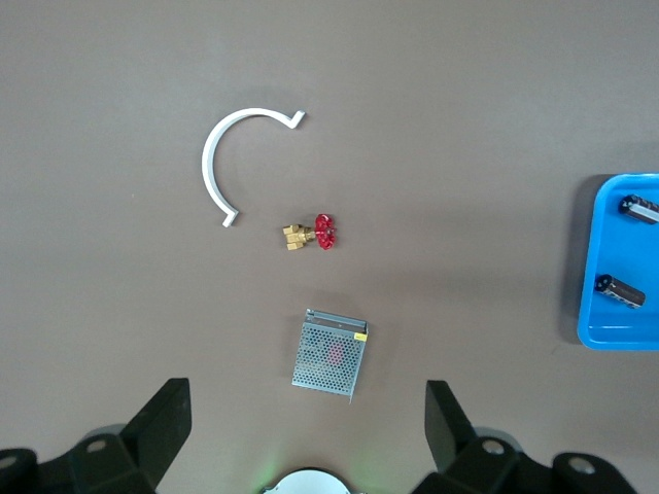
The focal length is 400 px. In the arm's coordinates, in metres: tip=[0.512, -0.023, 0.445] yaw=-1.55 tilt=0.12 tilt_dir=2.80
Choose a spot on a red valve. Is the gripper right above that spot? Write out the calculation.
Red valve: pixel (325, 237)
Spot straight below the gripper: (338, 233)
Offset right in the image: about -0.017 m
Offset up in the image: about 0.001 m
Image right, in the arm's axes = (cos(yaw), sin(yaw)) = (cos(-1.55), sin(-1.55)) = (0.021, -1.000)
Image up, in the arm's axes = (-sin(yaw), cos(yaw)) = (1.000, 0.021)
Move = offset right * image right + offset up * image up = -0.017 * (0.021, -1.000) + 0.001 * (1.000, 0.021) = (0.001, 0.017) m
Goal = tip + move = (0.512, -0.023) + (0.001, 0.017) = (0.513, -0.006) m
Length of the move = sqrt(0.001^2 + 0.017^2) = 0.017 m
Lined up (within 0.02 m)? 0.017 < 0.02, so yes
